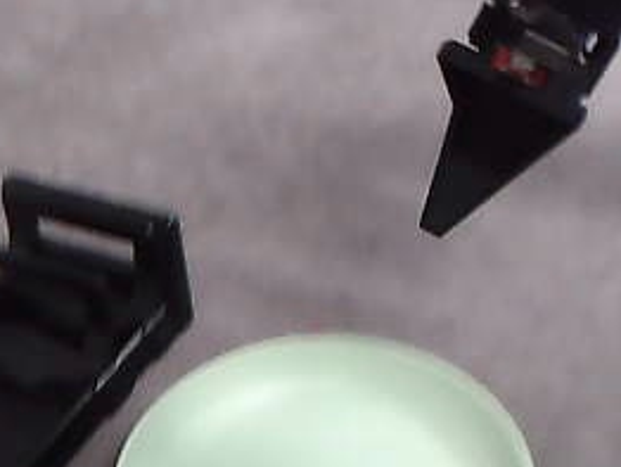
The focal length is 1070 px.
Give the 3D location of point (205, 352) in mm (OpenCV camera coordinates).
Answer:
(-61, 68, 617)

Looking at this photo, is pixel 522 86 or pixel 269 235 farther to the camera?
pixel 269 235

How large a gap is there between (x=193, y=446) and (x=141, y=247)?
0.118 meters

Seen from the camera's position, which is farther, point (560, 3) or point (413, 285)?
point (413, 285)

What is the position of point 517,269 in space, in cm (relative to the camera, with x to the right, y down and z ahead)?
(12.4, 2.2, 65.8)

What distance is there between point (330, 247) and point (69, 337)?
180 mm

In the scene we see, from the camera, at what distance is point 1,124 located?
82.6cm

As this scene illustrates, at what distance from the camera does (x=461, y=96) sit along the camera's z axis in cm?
46.4

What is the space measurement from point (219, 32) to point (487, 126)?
500mm

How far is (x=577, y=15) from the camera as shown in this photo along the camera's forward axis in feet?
1.440

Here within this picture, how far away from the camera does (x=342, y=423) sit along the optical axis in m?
0.564

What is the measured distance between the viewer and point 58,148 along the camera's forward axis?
79.6cm

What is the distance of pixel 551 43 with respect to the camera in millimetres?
444

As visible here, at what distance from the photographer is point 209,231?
70.6 cm

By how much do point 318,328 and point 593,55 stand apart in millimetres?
244

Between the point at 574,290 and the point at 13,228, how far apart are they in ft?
1.093

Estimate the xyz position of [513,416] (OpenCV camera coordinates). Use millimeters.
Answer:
(105, 95, 564)

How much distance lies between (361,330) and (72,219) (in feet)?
0.585

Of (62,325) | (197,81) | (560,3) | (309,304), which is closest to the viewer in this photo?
(560,3)

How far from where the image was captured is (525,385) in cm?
58.2

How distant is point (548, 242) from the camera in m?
0.675

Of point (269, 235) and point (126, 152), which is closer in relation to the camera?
point (269, 235)

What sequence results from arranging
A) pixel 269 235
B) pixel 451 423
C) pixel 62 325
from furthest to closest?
1. pixel 269 235
2. pixel 62 325
3. pixel 451 423
